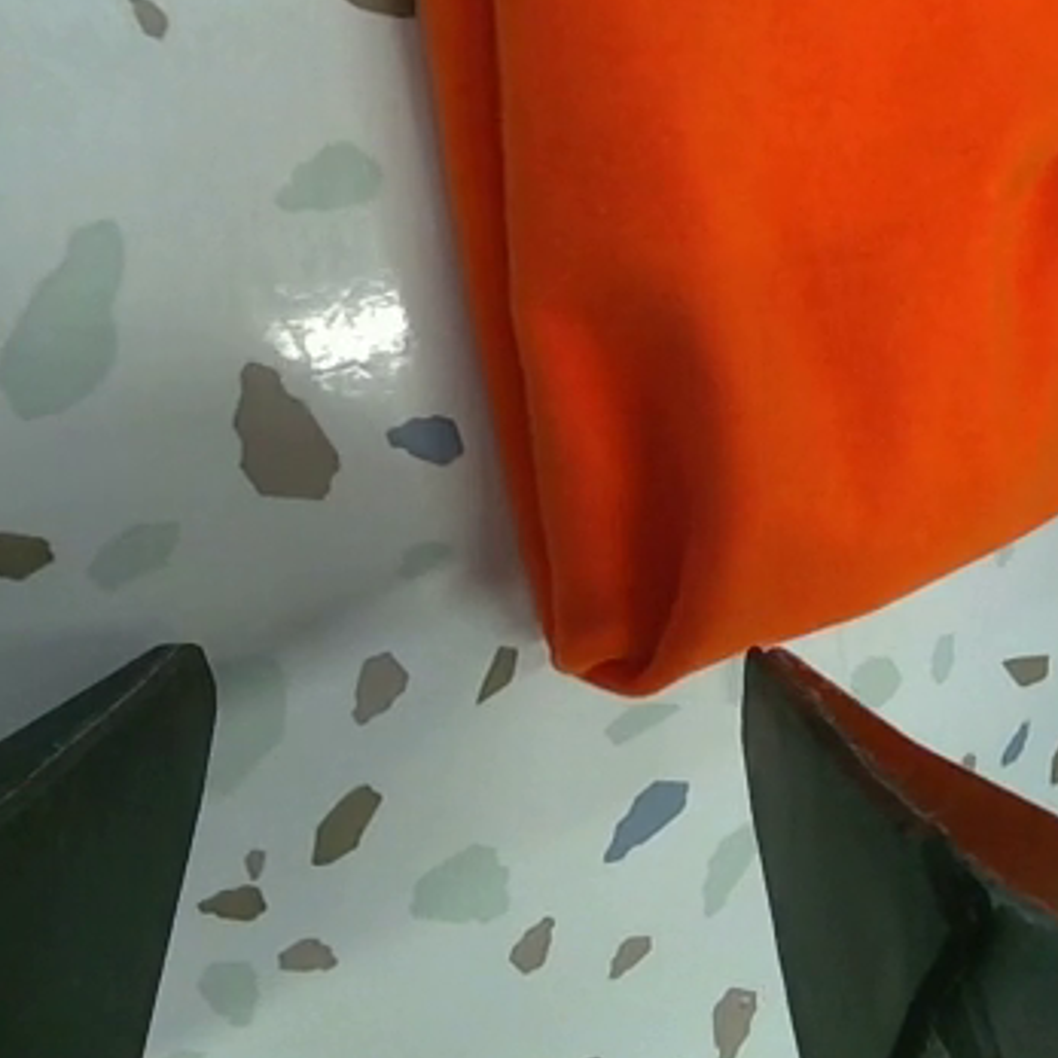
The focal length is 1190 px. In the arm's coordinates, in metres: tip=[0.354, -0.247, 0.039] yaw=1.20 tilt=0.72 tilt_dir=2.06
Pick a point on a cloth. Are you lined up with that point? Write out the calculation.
Cloth: at (855, 50)
Spot straight below the gripper: (385, 593)
Offset right in the picture: about 0.052 m
Offset up in the picture: about 0.074 m
Picture right, in the arm's axes = (cos(yaw), sin(yaw)) = (cos(1.20), sin(1.20)) = (0.362, 0.932)
Picture up, in the arm's axes = (-sin(yaw), cos(yaw)) = (-0.932, 0.362)
Move = offset right * picture right + offset up * picture up = 0.052 * (0.362, 0.932) + 0.074 * (-0.932, 0.362) = (-0.050, 0.075) m
Target = tip + move = (0.354, -0.247) + (-0.050, 0.075) = (0.304, -0.172) m
Distance to move = sqrt((-0.050)^2 + 0.075^2) = 0.090 m
Lined up (within 0.02 m)? 0.090 >= 0.02, so no
